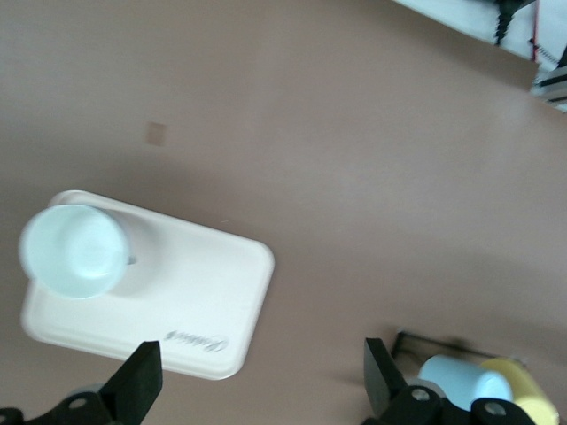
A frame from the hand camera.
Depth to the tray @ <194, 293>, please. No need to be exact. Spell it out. Fifty centimetres.
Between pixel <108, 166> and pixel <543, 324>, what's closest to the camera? Pixel <108, 166>.
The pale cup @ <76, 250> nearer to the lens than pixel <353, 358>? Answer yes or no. Yes.
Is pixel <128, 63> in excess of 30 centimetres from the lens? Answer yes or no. Yes.
